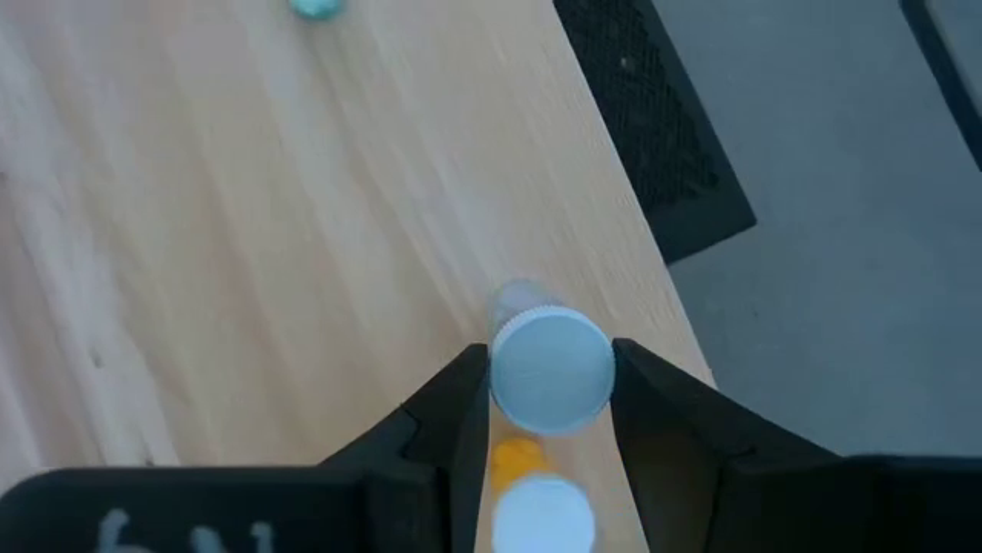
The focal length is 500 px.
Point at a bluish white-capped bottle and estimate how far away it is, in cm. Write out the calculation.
Pixel: (554, 369)
Edges: (490, 357), (612, 357)
Size in the image = 612 − 490 = 122 px
Actual size ≈ 2.5 cm
Depth = focal length × actual size / size in the image = 500 × 2.5 / 122 = 10.2 cm
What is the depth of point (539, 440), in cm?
18.7
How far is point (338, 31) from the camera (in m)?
0.196
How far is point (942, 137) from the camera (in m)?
1.202
